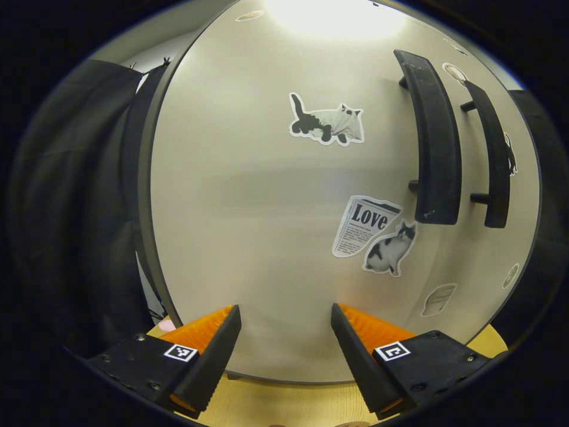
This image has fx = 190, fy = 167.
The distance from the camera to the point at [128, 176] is 62.4 cm.
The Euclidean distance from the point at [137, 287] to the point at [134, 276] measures 6.7 cm.
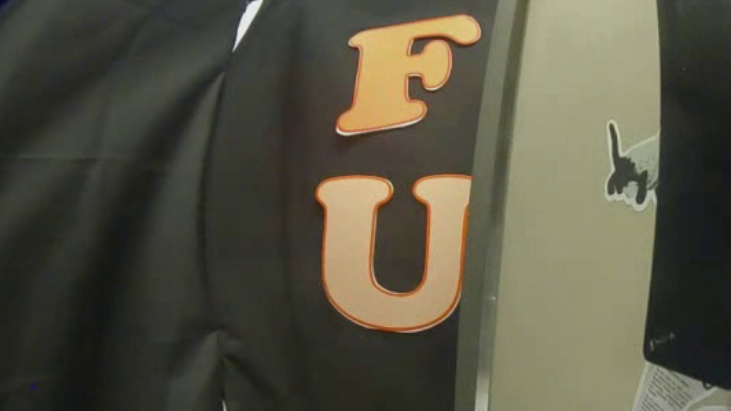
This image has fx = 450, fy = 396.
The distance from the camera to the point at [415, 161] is 81.7 cm.
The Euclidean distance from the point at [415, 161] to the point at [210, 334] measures 55.6 cm.
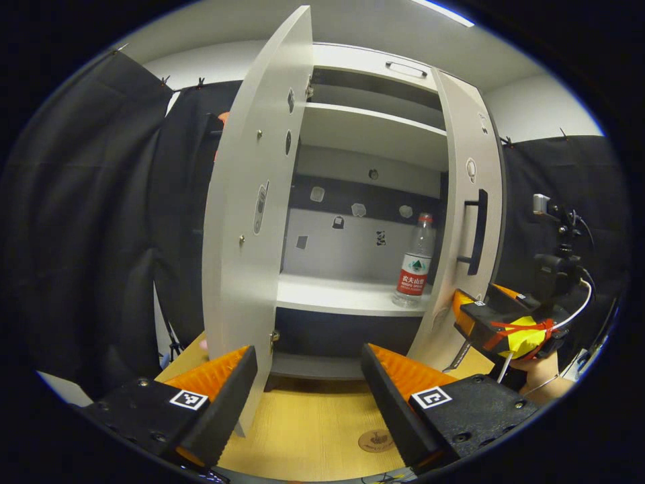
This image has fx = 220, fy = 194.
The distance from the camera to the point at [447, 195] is 62.1 cm.
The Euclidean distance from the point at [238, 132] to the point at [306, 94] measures 32.1 cm.
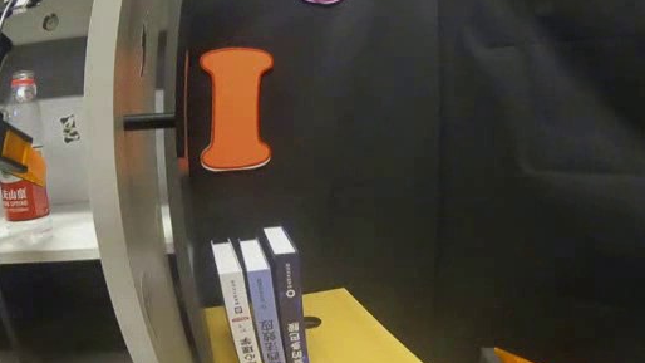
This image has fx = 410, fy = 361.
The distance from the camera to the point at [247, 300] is 56.7 cm.
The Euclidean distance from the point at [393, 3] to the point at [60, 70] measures 81.4 cm.
